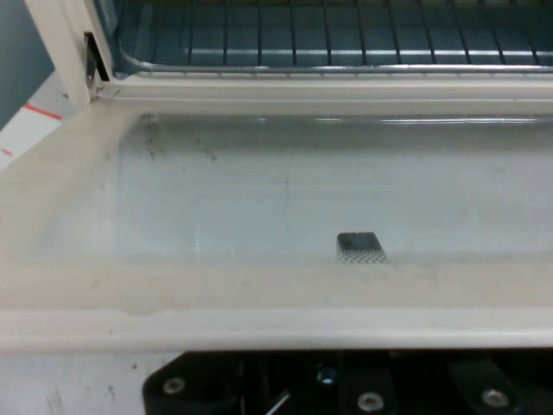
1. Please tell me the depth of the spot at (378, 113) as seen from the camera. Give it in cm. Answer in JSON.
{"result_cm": 36.1}
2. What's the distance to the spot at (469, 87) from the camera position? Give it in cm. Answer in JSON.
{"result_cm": 34.6}
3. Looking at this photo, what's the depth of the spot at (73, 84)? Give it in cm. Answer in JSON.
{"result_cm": 33.0}
